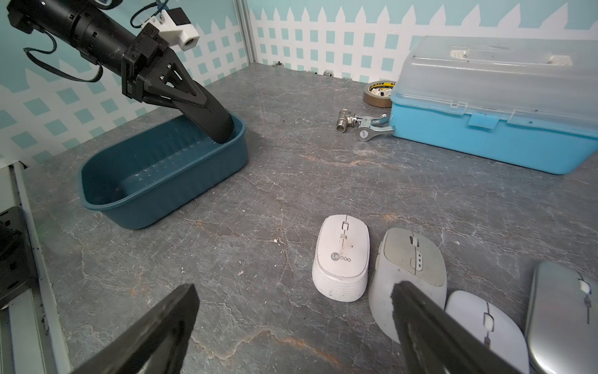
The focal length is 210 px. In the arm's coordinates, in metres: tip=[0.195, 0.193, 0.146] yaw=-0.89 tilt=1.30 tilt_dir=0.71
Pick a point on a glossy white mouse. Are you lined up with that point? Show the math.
Glossy white mouse: at (339, 269)
Where the gripper would land, going straight down: (311, 365)
Error right in the image ≈ 0.034 m
Error up in the image ≈ 0.066 m
Image right, in the arm's axes = (cos(yaw), sin(yaw)) = (cos(-0.89), sin(-0.89)) = (0.629, -0.777)
Image up, in the arm's axes = (-sin(yaw), cos(yaw)) = (0.777, 0.629)
Move = error right × image right + error up × image up = 0.034 × (0.629, -0.777) + 0.066 × (0.777, 0.629) = (0.073, 0.015) m
New position = tip + move = (0.195, 0.193) + (0.073, 0.015) = (0.268, 0.208) m
Length of the move = √(0.073² + 0.015²) = 0.075 m
Lined up (within 0.02 m)? 0.075 ≥ 0.02, so no
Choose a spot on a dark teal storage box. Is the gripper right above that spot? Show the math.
Dark teal storage box: at (140, 178)
Where the gripper would land, going straight down: (311, 365)
Error right in the image ≈ -0.309 m
Error up in the image ≈ 0.258 m
Image right, in the arm's axes = (cos(yaw), sin(yaw)) = (cos(-0.89), sin(-0.89)) = (0.629, -0.777)
Image up, in the arm's axes = (-sin(yaw), cos(yaw)) = (0.777, 0.629)
Move = error right × image right + error up × image up = -0.309 × (0.629, -0.777) + 0.258 × (0.777, 0.629) = (0.006, 0.402) m
New position = tip + move = (0.195, 0.193) + (0.006, 0.402) = (0.201, 0.595) m
Length of the move = √(0.006² + 0.402²) = 0.402 m
Lined up (within 0.02 m)? 0.402 ≥ 0.02, so no
